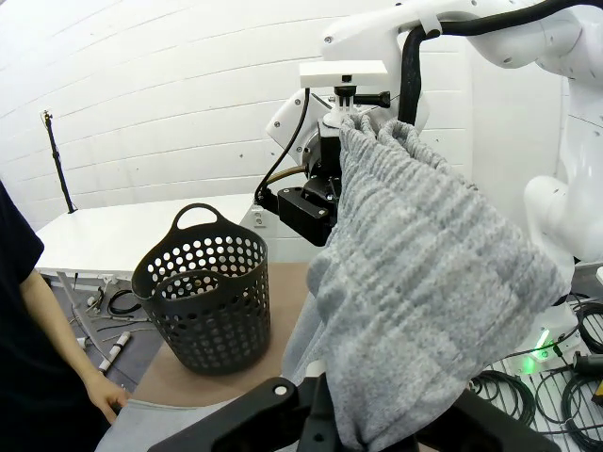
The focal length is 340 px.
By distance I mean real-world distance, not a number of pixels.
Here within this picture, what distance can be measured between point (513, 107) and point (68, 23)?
2803mm

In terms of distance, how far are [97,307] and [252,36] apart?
2.207 metres

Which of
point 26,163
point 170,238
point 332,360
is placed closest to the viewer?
point 332,360

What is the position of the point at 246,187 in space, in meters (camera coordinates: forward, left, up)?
(1.932, 0.310, 0.244)

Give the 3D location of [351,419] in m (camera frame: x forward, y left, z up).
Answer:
(0.080, -0.014, -0.050)

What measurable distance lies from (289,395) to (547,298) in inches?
2.93

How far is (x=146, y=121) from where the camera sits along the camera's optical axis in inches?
72.51

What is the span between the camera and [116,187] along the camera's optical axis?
204.3 centimetres

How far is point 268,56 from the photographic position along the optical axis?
1649mm

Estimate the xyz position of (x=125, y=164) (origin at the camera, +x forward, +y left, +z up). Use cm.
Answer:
(196.6, 112.0, 42.3)

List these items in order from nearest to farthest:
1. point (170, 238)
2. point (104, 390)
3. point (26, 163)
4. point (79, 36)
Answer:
point (104, 390) < point (170, 238) < point (79, 36) < point (26, 163)

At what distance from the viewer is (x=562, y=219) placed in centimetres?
47.7

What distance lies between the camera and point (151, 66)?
170.0 cm

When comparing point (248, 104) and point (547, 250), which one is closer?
point (547, 250)

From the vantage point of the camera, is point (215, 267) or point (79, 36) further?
point (79, 36)

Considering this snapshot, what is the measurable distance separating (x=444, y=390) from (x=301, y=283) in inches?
28.81

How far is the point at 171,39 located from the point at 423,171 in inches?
79.58

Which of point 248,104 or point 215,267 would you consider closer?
point 215,267

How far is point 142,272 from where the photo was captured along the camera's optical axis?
560mm

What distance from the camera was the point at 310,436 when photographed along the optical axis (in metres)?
0.078

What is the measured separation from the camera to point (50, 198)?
7.102 feet

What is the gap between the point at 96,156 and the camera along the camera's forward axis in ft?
6.458

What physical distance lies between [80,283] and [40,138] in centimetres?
130.5
